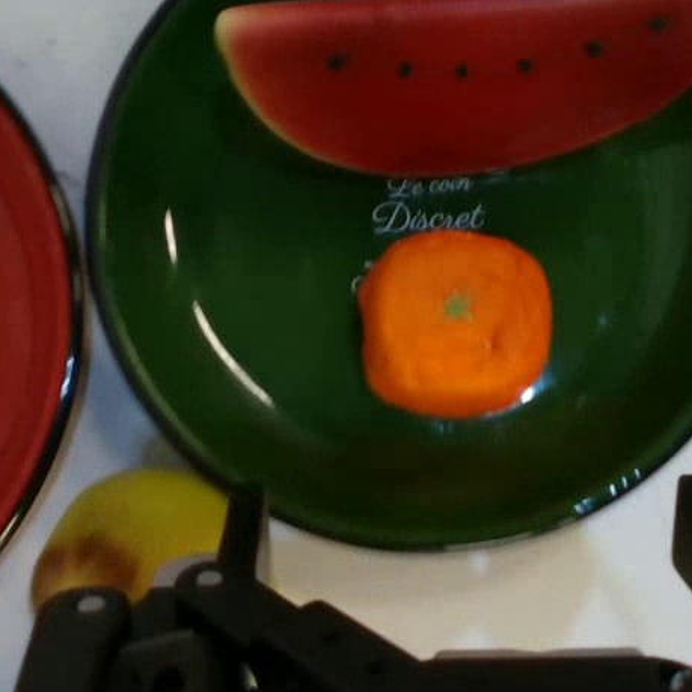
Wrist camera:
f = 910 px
Q1. I need the green plate near (208, 260) at the orange near (456, 323). Do I move it left or right in the picture? Format: JSON
A1. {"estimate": "right"}

Q2. Is the orange near (456, 323) narrow enough to fit between fingers that open to 10cm? Format: JSON
A2. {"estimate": true}

